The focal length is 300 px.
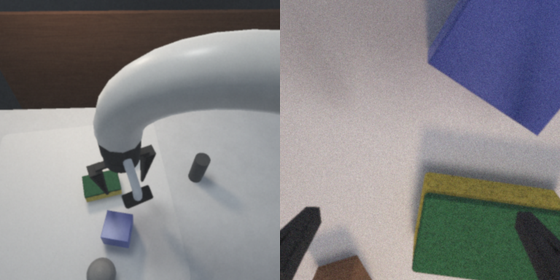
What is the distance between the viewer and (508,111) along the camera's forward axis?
126 millimetres

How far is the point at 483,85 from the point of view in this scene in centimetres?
12.2

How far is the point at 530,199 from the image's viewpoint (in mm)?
183

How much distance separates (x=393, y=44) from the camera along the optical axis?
0.172m

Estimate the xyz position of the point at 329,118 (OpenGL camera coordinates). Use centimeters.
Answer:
(-5.6, 1.3, -18.8)

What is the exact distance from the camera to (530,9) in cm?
11.2

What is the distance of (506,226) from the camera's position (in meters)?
0.174

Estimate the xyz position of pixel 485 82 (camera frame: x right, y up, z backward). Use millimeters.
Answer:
(26, 23, -122)

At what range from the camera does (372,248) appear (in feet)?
0.732

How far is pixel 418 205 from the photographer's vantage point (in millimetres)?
209

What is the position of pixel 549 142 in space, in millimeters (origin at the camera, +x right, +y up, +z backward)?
(81, -2, -190)

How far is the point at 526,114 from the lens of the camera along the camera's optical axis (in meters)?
0.126
